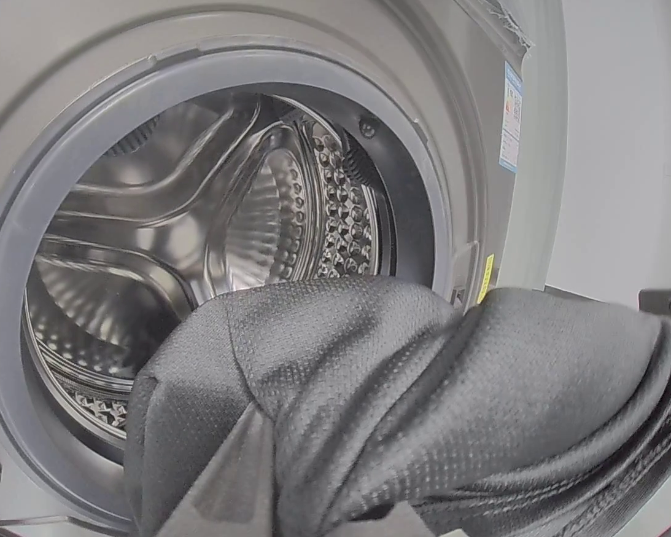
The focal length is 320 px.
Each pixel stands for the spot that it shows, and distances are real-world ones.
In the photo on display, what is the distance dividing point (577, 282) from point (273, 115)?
2388 mm

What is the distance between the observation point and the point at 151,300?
0.397m

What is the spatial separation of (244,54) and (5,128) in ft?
0.334

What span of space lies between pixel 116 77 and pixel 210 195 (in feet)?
1.075

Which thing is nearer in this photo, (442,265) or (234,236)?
(442,265)

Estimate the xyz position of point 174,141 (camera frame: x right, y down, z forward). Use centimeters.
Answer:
(-20.8, -16.4, 35.9)

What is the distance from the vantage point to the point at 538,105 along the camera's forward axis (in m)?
1.490

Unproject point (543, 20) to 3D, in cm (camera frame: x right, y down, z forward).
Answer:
(132.7, -142.4, 142.3)

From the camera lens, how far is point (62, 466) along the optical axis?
4.26 inches

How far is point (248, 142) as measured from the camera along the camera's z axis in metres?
0.425

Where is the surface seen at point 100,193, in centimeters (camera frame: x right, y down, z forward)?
(-27.9, -8.6, 31.0)

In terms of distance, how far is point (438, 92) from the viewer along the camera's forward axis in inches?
8.55

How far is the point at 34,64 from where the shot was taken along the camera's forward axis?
0.068m

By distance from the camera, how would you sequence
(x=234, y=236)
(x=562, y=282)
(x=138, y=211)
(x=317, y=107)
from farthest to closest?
(x=562, y=282) > (x=234, y=236) > (x=138, y=211) > (x=317, y=107)

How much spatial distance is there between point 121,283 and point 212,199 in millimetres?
169

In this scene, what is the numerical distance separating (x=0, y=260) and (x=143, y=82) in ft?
0.281

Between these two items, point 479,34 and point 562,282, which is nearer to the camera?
point 479,34

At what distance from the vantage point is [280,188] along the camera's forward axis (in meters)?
0.498

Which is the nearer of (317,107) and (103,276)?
(317,107)

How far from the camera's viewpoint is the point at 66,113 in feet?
0.260

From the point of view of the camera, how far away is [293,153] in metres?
0.489

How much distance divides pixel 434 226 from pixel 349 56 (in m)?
0.143

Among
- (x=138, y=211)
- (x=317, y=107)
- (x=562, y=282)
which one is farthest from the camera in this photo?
(x=562, y=282)
